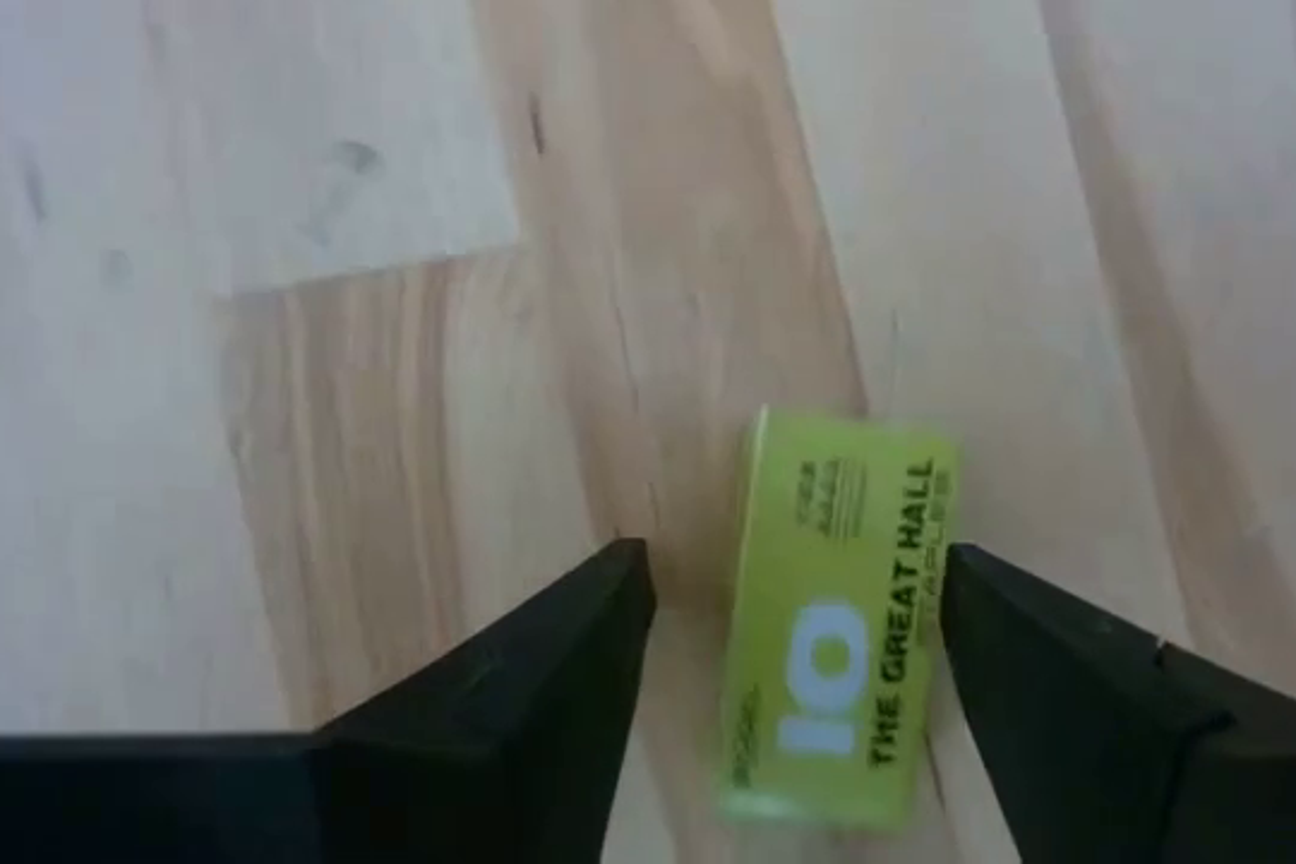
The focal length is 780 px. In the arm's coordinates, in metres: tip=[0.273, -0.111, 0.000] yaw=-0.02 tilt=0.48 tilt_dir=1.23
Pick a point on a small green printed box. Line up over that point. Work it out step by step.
Small green printed box: pixel (850, 481)
Going straight down, the gripper lands at: (793, 574)
Gap right in the image ≈ 0.005 m
Gap up in the image ≈ 0.013 m
Image right, in the arm's axes = (cos(yaw), sin(yaw)) = (cos(-0.02), sin(-0.02)) = (1.000, -0.020)
Image up, in the arm's axes = (-sin(yaw), cos(yaw)) = (0.020, 1.000)
Move = gap right × image right + gap up × image up = 0.005 × (1.000, -0.020) + 0.013 × (0.020, 1.000) = (0.005, 0.013) m
Target = tip + move = (0.273, -0.111) + (0.005, 0.013) = (0.278, -0.098) m
Distance to move = √(0.005² + 0.013²) = 0.014 m
Already lined up (within 0.02 m)? 0.014 < 0.02, so yes
